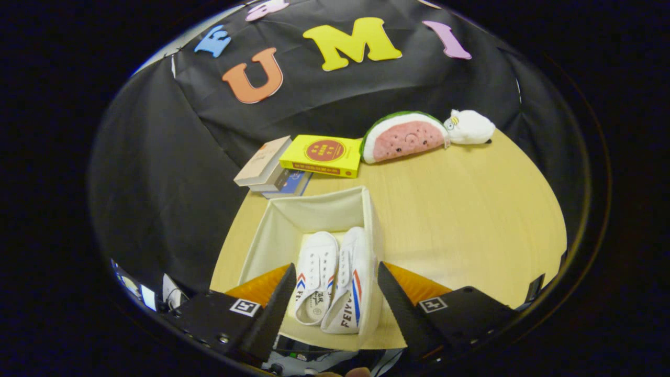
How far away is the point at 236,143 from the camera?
2.617ft

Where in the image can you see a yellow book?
(322,154)

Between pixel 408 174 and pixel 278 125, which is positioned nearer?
pixel 408 174

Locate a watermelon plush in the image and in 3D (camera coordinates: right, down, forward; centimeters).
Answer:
(403,136), at (18.5, -18.3, 43.9)

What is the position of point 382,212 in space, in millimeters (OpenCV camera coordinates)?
(103, 57, 393)

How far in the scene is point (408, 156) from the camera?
1.668 ft

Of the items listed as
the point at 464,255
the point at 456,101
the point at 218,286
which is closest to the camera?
the point at 464,255

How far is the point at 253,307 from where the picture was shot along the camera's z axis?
64mm

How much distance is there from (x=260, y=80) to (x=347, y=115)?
0.480m

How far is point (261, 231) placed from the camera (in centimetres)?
26.2

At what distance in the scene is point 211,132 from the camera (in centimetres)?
71.9

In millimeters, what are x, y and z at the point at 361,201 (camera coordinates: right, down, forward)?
(34, 17, 263)

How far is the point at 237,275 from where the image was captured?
1.208 feet

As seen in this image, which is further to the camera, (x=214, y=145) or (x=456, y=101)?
(x=214, y=145)

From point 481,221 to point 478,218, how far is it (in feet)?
0.041

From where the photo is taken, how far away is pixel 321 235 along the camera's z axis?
1.147ft

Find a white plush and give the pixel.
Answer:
(469, 126)

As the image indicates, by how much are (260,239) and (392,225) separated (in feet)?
0.896

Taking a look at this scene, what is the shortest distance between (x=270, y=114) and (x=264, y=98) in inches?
4.21

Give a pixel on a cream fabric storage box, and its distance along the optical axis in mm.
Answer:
(293, 218), 339 mm

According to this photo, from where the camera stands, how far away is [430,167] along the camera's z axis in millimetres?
445
